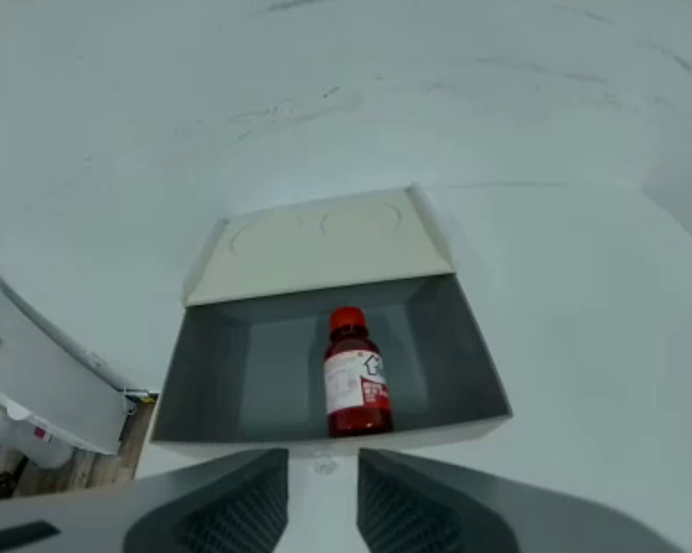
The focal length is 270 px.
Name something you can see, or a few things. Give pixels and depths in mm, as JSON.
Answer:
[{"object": "box", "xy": [234, 374], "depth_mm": 217}, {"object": "bottle", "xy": [356, 377], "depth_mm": 164}]

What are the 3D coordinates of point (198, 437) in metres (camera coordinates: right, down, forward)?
(-0.116, 0.125, 0.172)

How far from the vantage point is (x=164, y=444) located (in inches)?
5.10

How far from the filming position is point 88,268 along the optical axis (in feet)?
1.604

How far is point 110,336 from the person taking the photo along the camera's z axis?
2.123 feet

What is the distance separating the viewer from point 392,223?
236mm

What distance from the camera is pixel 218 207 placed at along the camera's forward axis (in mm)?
437

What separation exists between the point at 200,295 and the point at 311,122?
0.293 m

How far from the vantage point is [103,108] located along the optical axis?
306 millimetres

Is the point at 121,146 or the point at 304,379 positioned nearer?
the point at 304,379

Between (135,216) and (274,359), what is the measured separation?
0.437m

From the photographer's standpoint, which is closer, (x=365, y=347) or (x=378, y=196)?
(x=365, y=347)

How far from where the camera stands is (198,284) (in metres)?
0.216

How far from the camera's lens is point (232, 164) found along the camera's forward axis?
0.395 meters

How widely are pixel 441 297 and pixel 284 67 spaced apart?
34.9 centimetres

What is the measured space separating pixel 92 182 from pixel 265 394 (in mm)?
515

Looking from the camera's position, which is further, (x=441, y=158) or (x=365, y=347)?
(x=441, y=158)

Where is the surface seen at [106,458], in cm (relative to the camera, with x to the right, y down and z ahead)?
(-102.5, 75.1, 74.0)
